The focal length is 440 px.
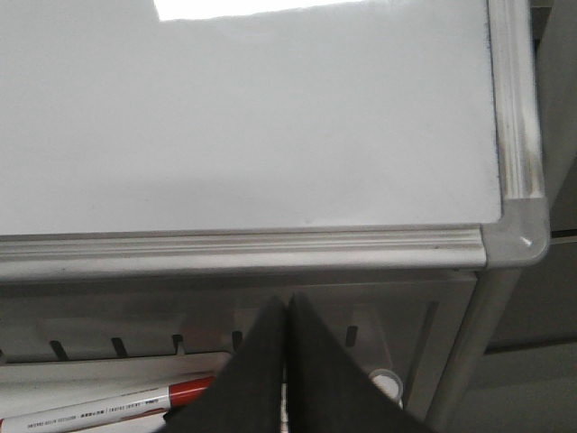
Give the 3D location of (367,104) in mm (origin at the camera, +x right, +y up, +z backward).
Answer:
(34, 46, -199)

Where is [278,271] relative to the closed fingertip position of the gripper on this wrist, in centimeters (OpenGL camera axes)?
(-0.7, 0.4, -7.4)

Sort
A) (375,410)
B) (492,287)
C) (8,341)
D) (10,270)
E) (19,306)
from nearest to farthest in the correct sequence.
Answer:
1. (375,410)
2. (10,270)
3. (492,287)
4. (19,306)
5. (8,341)

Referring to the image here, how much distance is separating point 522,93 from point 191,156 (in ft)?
0.496

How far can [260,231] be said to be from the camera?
0.193 m

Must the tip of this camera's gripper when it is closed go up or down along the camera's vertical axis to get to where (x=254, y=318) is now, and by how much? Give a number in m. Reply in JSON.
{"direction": "down", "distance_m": 0.040}

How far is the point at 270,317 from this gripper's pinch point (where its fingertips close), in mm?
22

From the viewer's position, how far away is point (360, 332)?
0.298 metres

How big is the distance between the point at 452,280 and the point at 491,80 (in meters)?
0.103

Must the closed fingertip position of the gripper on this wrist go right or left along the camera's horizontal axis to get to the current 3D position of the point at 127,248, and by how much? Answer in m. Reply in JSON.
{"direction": "left", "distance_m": 0.071}

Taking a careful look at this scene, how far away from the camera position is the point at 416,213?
0.195 meters

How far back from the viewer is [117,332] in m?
0.288

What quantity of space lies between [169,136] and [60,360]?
0.667 ft

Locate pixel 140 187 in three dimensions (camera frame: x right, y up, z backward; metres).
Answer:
(-0.066, 0.009, -0.192)

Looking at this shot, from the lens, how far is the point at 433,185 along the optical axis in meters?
0.197

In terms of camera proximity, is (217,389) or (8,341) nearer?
(217,389)

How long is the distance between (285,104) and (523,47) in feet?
0.367

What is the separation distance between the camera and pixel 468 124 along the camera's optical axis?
0.200 meters

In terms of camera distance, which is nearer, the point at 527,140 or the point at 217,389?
the point at 217,389

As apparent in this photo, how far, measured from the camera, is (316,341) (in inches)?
3.45

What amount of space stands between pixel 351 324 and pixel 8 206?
0.672 feet

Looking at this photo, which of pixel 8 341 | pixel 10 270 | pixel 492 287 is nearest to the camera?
pixel 10 270

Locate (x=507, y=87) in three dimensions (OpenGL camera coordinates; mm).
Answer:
(97, 54, -202)

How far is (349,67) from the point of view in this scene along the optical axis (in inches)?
7.86

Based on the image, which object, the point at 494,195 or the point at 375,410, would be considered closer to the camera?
the point at 375,410

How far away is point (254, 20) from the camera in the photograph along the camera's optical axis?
199mm

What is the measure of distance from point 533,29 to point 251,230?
6.27 inches
